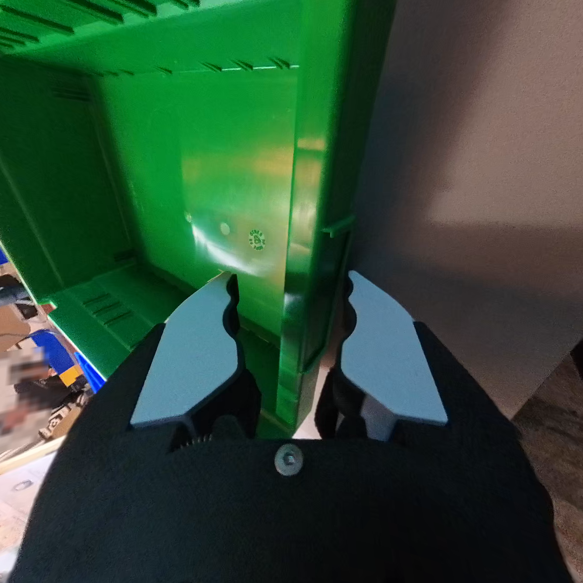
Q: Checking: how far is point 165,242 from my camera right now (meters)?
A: About 0.249 meters
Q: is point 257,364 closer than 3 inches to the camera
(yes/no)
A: No
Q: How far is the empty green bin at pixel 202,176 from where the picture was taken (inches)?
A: About 7.0 inches
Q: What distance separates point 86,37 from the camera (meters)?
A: About 0.116 meters
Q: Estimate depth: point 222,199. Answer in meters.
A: About 0.176 meters
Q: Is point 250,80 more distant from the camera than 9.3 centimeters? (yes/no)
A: Yes
